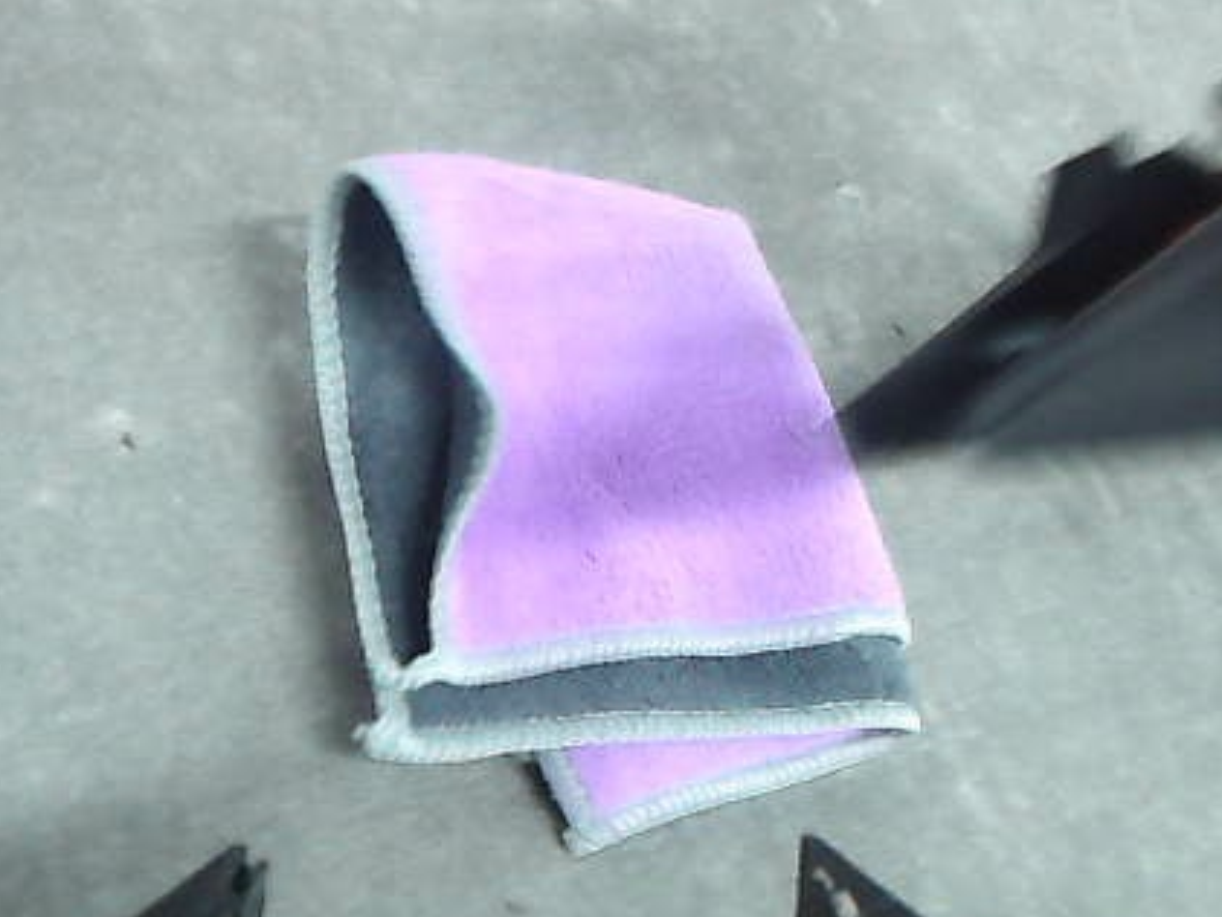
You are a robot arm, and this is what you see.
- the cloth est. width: 11 centimetres
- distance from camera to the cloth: 27 centimetres
